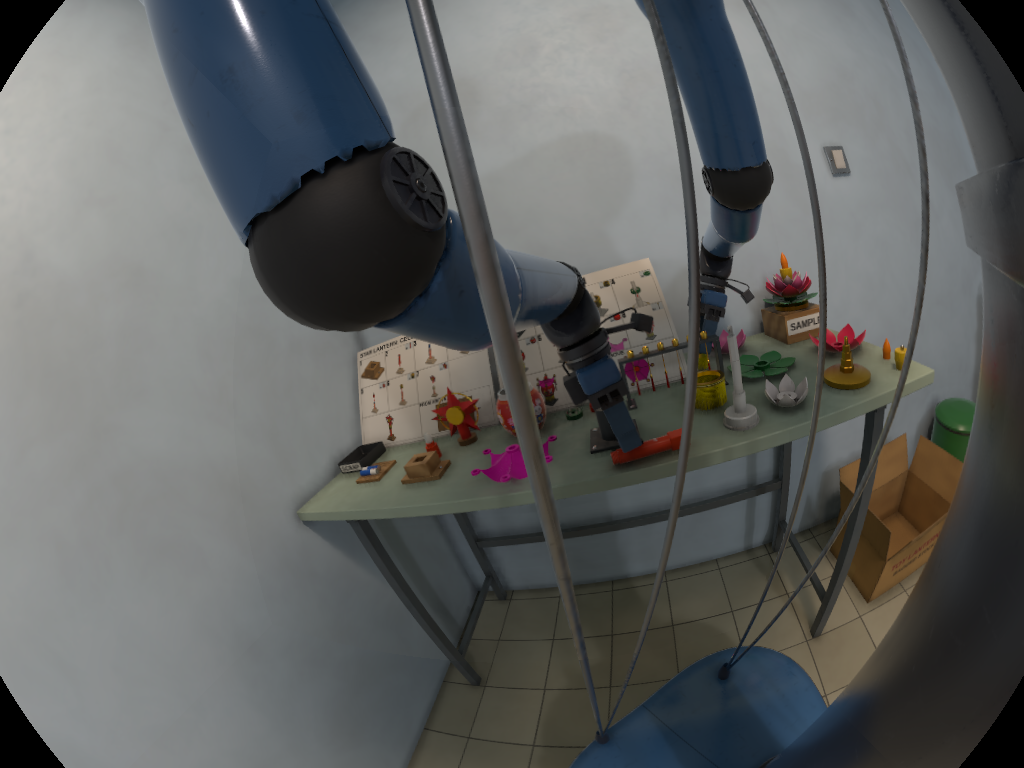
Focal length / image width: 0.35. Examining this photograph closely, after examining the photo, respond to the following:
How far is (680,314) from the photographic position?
2.751ft

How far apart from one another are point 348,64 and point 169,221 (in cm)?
77.1

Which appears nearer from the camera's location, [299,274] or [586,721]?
[299,274]

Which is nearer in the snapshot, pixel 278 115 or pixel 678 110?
pixel 278 115

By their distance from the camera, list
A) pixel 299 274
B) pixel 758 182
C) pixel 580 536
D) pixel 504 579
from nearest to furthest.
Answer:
1. pixel 299 274
2. pixel 758 182
3. pixel 580 536
4. pixel 504 579

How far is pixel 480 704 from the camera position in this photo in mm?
782

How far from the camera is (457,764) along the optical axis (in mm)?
573

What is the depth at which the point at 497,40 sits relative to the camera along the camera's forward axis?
67.5 centimetres

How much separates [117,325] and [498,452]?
0.782 m

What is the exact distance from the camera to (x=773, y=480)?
0.876 m

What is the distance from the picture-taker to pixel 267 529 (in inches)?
22.79

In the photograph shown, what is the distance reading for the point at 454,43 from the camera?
2.281 ft

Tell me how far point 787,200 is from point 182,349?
1463 mm

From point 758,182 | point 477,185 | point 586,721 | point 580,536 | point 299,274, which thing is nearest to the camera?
point 477,185

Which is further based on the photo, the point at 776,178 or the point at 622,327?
the point at 776,178

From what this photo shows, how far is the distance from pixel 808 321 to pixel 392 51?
140.9 cm

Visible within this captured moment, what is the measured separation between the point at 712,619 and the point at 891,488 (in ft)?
2.640

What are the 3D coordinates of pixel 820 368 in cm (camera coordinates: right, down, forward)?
(23.4, -1.2, 19.8)

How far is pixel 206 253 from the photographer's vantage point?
543mm

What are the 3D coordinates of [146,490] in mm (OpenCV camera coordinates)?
(-616, 179, 349)

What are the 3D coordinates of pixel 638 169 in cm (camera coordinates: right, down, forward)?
(31.9, -54.1, 74.4)

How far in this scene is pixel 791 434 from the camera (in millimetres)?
395

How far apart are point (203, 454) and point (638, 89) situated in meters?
1.302
